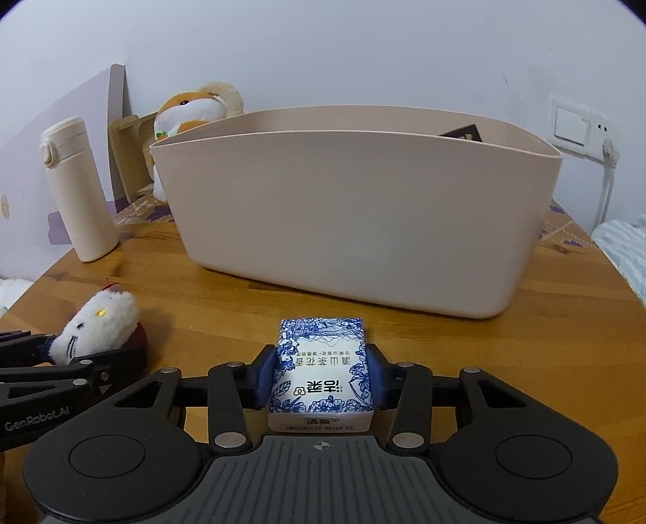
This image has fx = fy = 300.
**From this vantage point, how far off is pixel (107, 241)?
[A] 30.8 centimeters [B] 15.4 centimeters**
[A]

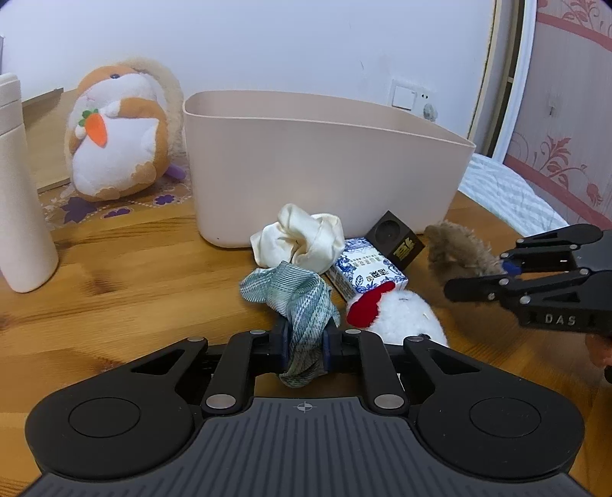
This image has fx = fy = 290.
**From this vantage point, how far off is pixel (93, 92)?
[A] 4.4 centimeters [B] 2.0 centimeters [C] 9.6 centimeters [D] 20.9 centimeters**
[D]

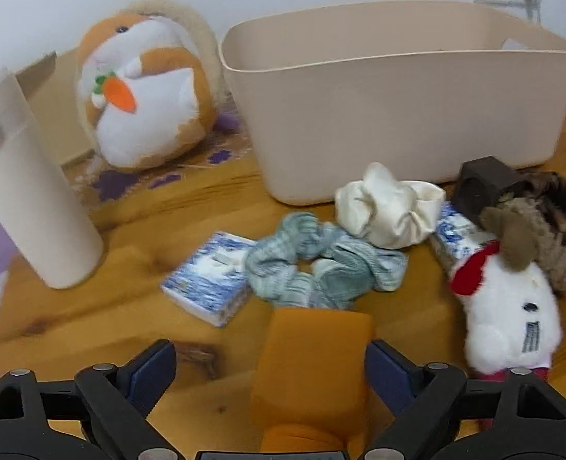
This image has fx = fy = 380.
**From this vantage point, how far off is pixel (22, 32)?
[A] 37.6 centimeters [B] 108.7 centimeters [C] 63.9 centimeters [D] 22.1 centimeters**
[A]

